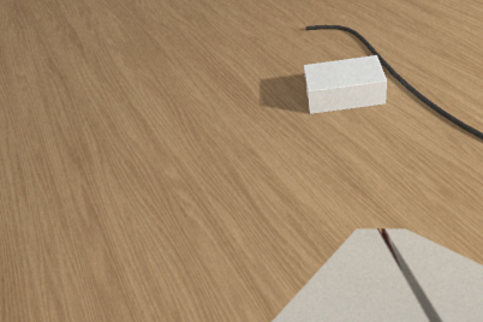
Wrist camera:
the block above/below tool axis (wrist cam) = up 0.7 cm
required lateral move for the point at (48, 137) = left
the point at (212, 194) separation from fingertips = 22.1 cm
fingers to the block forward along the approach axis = 26.0 cm
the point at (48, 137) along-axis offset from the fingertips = 27.7 cm
